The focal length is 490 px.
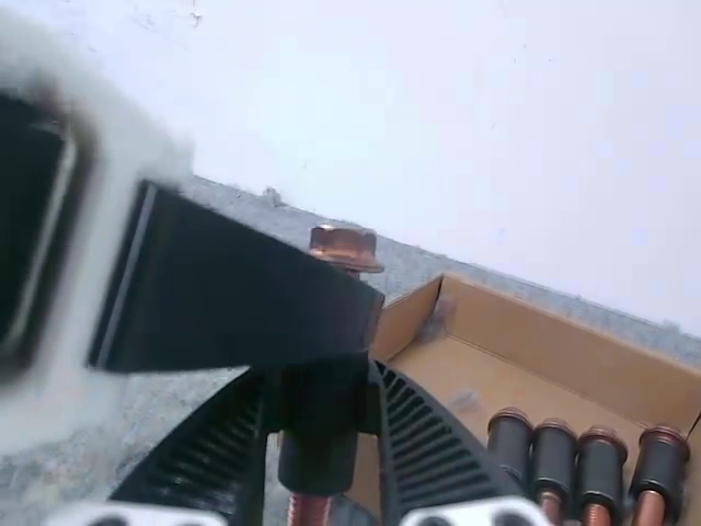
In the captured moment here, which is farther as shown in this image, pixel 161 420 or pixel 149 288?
pixel 161 420

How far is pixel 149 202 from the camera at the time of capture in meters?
0.056

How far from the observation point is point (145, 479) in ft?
0.254

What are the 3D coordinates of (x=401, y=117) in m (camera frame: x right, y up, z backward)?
(0.035, 0.129, -0.436)

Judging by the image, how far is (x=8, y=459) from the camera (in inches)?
7.38

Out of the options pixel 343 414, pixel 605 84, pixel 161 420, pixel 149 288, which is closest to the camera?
pixel 149 288

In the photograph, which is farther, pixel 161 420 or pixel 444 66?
pixel 444 66

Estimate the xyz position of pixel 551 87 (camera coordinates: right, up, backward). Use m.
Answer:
(0.142, 0.132, -0.370)

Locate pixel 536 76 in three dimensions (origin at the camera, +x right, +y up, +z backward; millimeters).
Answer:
(132, 141, -373)

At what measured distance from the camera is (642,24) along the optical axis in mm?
333

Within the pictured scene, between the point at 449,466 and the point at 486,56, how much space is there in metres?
0.369

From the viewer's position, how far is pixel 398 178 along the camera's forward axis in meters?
0.454

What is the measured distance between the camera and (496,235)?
423 millimetres

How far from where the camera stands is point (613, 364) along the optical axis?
10.35 inches

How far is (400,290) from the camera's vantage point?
37.2 cm

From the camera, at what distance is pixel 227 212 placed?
482 millimetres

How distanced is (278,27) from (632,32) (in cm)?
30.4

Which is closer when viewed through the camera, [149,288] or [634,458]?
[149,288]

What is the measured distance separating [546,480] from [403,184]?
0.303m

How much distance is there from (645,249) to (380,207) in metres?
0.223

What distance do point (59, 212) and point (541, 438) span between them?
0.715ft

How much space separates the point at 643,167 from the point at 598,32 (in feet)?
0.328

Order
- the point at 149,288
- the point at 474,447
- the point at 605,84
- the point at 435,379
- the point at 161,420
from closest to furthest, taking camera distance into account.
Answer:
1. the point at 149,288
2. the point at 474,447
3. the point at 161,420
4. the point at 435,379
5. the point at 605,84
